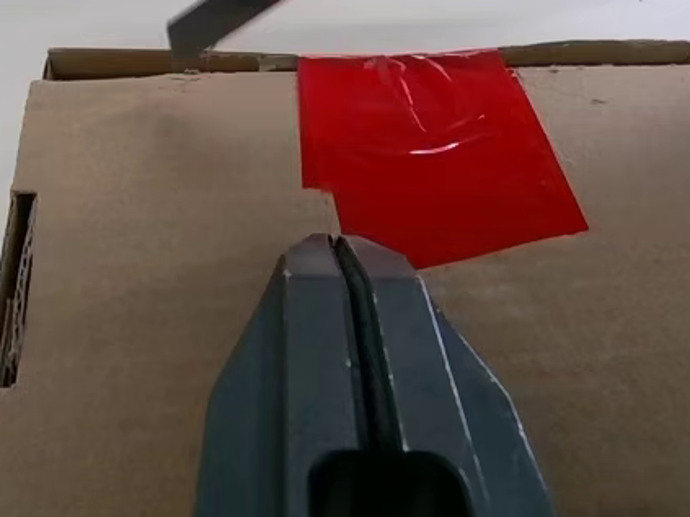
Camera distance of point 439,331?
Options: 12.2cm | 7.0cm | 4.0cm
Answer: 7.0cm
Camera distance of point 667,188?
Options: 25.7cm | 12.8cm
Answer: 12.8cm
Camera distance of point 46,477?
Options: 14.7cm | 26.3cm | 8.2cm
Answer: 8.2cm
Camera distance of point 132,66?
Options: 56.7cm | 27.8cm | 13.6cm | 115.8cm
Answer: 13.6cm
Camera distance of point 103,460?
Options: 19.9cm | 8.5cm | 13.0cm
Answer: 8.5cm
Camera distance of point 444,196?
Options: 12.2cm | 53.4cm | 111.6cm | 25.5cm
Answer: 12.2cm
